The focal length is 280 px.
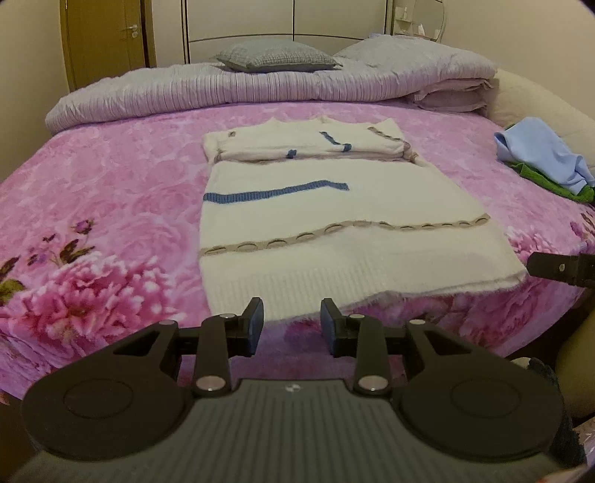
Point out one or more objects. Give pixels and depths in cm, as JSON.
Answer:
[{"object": "white knitted sweater", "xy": [335, 223], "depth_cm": 34.2}, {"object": "rolled lilac duvet", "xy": [259, 88], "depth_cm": 83.3}]

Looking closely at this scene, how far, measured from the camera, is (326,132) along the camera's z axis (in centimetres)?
61.4

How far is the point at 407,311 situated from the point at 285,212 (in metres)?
0.197

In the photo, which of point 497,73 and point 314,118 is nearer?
point 314,118

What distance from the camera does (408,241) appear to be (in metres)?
0.321

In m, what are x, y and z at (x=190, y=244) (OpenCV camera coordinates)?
(-0.127, 0.006, 0.329)

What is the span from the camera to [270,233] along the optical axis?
33.1cm

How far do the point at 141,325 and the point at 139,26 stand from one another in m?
2.354

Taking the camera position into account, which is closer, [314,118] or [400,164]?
[400,164]

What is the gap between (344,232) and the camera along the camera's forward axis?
12.80 inches

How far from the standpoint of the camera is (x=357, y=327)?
100mm

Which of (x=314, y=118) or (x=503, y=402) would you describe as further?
(x=314, y=118)

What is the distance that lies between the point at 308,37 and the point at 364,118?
1685 millimetres

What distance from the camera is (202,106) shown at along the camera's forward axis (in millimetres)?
837

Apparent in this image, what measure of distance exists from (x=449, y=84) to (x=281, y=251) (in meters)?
1.106

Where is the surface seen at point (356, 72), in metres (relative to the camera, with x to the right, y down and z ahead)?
(0.239, -0.629, 0.886)

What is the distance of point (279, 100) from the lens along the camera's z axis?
2.866 ft

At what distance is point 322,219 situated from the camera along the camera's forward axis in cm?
35.0
